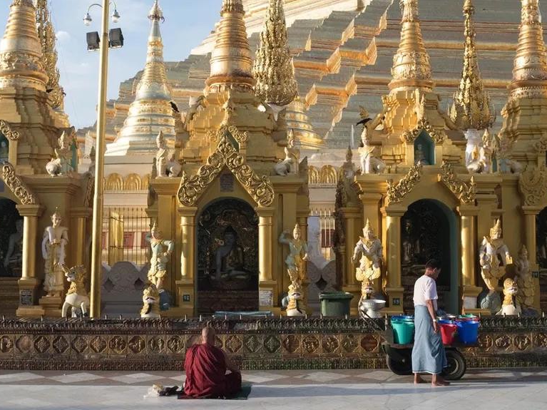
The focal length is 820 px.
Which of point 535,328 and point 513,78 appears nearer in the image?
point 535,328

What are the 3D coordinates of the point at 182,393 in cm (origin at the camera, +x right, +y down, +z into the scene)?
(-98, 204, 879)

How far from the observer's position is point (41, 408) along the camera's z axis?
8198 millimetres

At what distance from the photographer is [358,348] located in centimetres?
1102

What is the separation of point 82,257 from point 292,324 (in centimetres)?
600

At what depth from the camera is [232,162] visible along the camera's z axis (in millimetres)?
14072

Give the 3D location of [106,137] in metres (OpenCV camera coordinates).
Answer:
(-6.82, -2.77, 33.31)

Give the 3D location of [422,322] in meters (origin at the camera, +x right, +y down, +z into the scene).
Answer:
(1.74, 1.38, 9.58)

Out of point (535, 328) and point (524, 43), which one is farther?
point (524, 43)

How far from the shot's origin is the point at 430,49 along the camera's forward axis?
33245mm

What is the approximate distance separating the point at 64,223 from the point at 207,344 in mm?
7116

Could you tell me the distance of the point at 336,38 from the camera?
120 ft

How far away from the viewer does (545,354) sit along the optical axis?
1125 cm

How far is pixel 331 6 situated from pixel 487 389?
34084 millimetres

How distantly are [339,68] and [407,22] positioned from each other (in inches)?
598

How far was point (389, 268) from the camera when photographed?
1451 cm

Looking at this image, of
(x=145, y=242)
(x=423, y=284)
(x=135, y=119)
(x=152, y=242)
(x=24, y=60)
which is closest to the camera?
(x=423, y=284)

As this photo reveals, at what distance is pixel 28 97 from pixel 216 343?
25.6 ft

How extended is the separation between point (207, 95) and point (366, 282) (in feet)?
16.5

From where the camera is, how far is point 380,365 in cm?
1100

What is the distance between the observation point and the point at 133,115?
28611mm

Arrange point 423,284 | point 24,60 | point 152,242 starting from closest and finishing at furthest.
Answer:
point 423,284
point 152,242
point 24,60

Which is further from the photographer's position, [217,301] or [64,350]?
[217,301]
